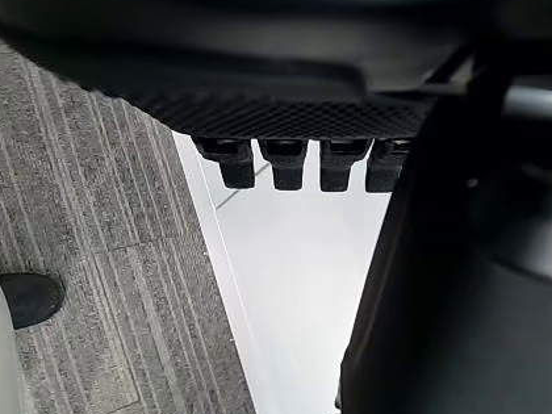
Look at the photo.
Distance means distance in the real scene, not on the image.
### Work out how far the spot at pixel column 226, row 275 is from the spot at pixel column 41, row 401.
As the crow flies, the spot at pixel column 226, row 275 to the spot at pixel column 41, row 401 is 0.291 metres.

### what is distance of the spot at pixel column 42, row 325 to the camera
The z-distance from the camera to the spot at pixel column 42, row 325 is 0.540 metres.

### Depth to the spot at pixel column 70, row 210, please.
The photo places the spot at pixel column 70, row 210 at a depth of 0.579 metres.

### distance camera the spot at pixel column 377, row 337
Seen from the camera, the spot at pixel column 377, row 337 lies at a depth of 0.052 metres.

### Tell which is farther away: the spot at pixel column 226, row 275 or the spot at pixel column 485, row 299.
Comparing the spot at pixel column 226, row 275 with the spot at pixel column 485, row 299, the object at greater depth is the spot at pixel column 226, row 275.

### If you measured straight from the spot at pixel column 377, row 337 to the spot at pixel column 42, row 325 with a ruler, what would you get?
The spot at pixel column 377, row 337 and the spot at pixel column 42, row 325 sit about 0.603 metres from each other.

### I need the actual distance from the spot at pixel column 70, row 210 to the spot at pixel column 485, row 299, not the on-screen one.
In the real scene, the spot at pixel column 70, row 210 and the spot at pixel column 485, row 299 are separated by 0.620 metres, point to point.

